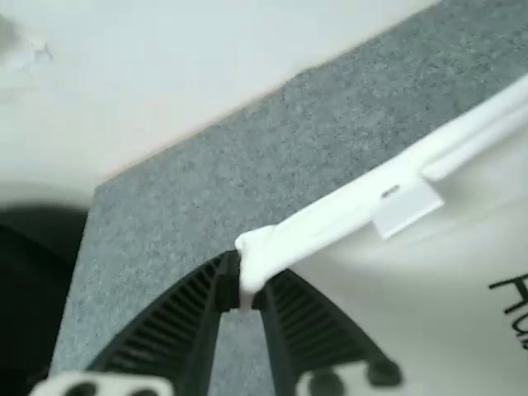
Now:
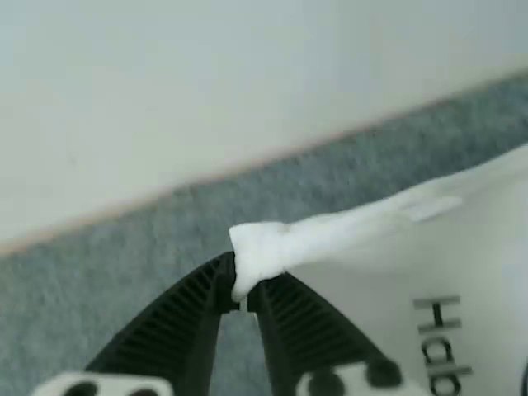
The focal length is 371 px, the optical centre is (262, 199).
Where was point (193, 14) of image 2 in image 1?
out of view
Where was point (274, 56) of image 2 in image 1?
out of view
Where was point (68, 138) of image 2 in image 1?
[254, 38]
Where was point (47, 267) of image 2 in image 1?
[235, 130]
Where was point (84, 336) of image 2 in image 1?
[264, 155]
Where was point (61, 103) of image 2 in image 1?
[254, 13]
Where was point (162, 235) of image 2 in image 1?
[305, 101]
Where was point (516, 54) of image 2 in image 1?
out of view
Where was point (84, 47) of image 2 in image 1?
out of view
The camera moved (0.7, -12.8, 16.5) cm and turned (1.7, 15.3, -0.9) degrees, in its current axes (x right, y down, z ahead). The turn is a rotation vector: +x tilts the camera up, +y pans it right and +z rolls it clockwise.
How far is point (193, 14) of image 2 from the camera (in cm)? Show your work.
Same point in image 1: out of view, so can't triangulate
Depth by eye ~ 18.9 cm
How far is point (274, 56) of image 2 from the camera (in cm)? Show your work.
Same point in image 1: out of view, so can't triangulate
Depth by eye ~ 21.6 cm
